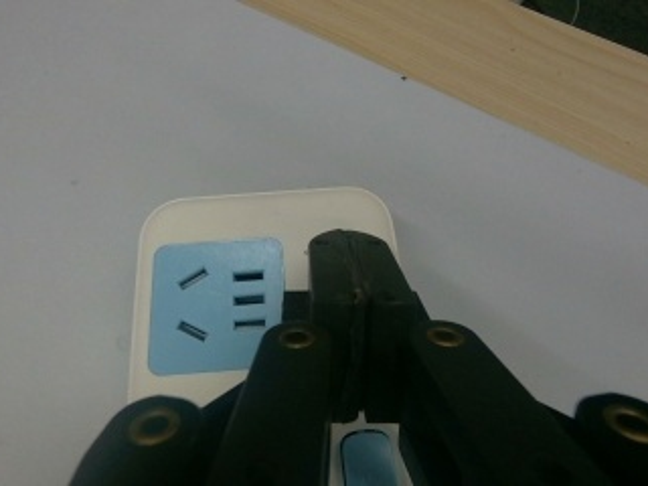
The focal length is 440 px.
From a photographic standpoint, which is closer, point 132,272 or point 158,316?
point 158,316

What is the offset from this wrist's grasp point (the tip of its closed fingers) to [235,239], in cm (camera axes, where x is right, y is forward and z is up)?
(-2.7, 0.4, 0.7)

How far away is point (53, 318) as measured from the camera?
0.136m

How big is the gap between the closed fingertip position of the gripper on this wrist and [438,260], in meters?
0.050

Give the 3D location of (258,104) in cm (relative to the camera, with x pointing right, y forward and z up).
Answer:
(-2.7, 17.5, 5.6)

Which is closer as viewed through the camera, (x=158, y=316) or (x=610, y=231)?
(x=158, y=316)

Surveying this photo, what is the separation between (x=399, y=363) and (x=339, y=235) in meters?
0.046

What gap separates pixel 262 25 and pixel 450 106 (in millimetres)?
90

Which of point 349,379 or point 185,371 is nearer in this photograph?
point 349,379

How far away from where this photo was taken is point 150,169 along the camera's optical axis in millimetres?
161

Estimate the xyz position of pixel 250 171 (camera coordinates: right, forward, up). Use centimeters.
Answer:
(-2.7, 16.2, 2.7)

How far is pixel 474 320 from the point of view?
0.141m

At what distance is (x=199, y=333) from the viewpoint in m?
0.106

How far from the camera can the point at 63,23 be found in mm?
192

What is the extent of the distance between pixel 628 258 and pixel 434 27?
5.72 inches

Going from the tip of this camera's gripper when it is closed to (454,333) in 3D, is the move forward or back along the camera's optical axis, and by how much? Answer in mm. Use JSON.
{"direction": "back", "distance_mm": 40}

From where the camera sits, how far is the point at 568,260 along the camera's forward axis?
0.151m

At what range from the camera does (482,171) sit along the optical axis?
165mm

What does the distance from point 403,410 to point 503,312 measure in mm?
80

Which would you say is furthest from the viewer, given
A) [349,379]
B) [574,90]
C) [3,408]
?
[574,90]

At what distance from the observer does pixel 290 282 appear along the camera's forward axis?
113 mm

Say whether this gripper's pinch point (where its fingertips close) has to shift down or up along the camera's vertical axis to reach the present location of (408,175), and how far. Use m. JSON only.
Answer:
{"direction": "up", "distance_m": 0.031}

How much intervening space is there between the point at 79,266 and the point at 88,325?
2.1 centimetres

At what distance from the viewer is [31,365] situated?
130mm

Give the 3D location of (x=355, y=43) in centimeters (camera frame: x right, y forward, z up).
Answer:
(1.5, 22.0, 10.0)

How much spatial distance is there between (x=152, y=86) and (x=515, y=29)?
0.593 ft

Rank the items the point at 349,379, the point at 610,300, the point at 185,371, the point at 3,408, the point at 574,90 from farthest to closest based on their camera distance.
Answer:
the point at 574,90
the point at 610,300
the point at 3,408
the point at 185,371
the point at 349,379
